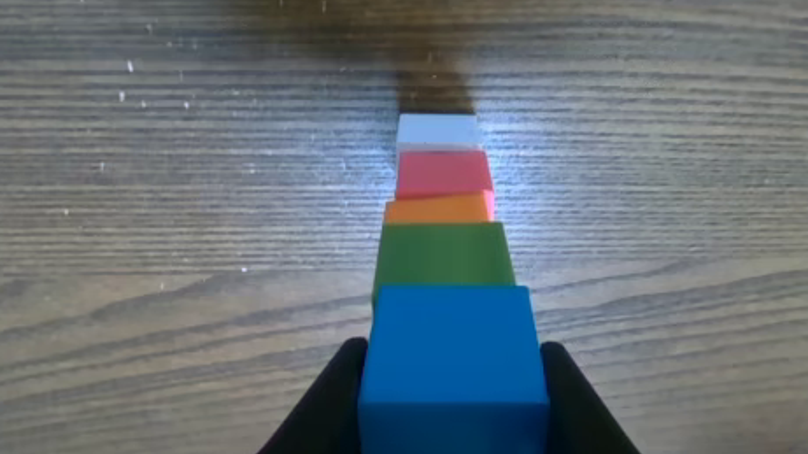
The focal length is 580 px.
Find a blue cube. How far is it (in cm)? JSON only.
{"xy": [454, 402], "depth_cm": 7.7}
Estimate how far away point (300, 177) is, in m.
0.20
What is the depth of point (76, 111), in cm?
18.7
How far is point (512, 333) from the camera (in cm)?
8.7
